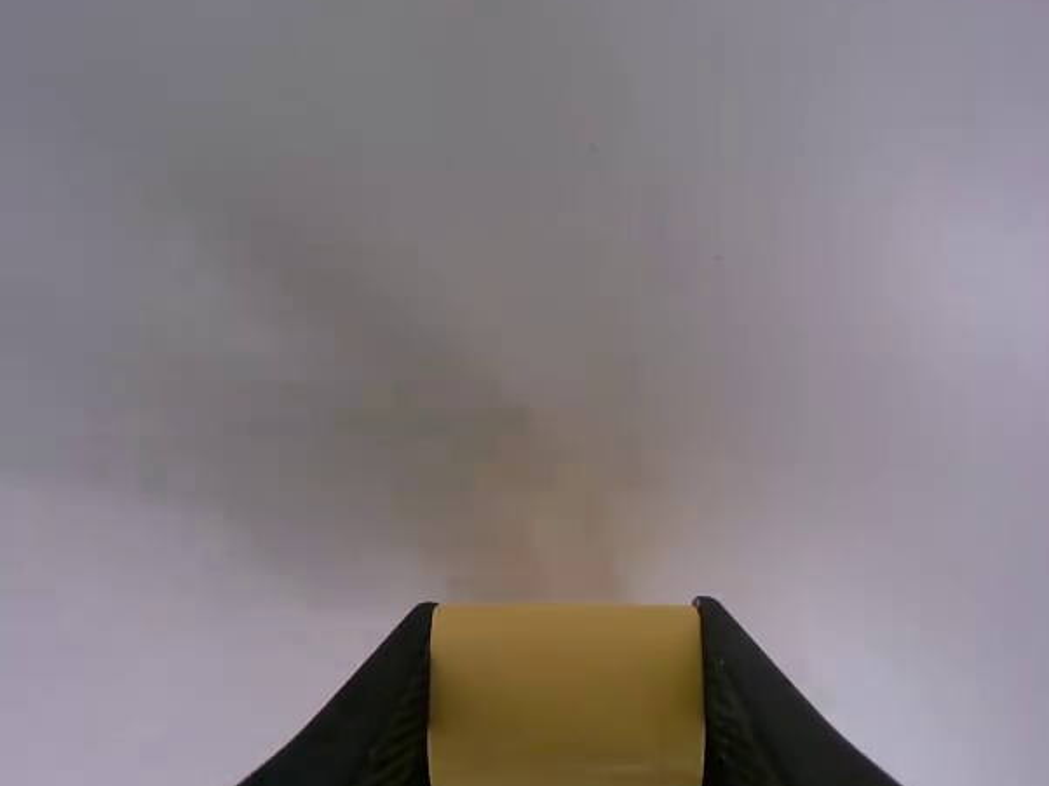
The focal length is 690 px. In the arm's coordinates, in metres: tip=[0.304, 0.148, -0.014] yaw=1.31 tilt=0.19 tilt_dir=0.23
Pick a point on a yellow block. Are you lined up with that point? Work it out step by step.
Yellow block: pixel (567, 704)
Spot straight below the gripper: (564, 638)
Offset right in the image ≈ -0.001 m
Offset up in the image ≈ 0.006 m (measured in the arm's xy plane; from this camera angle, the point appears below the landing spot)
Image right, in the arm's axes = (cos(yaw), sin(yaw)) = (cos(1.31), sin(1.31)) = (0.258, 0.966)
Image up, in the arm's axes = (-sin(yaw), cos(yaw)) = (-0.966, 0.258)
Move = offset right · image right + offset up · image up = -0.001 · (0.258, 0.966) + 0.006 · (-0.966, 0.258) = (-0.006, 0.001) m
Goal = tip + move = (0.304, 0.148) + (-0.006, 0.001) = (0.298, 0.149) m
Length of the move = √((-0.006)² + 0.001²) = 0.006 m
Lined up (within 0.02 m)? 0.006 < 0.02, so yes
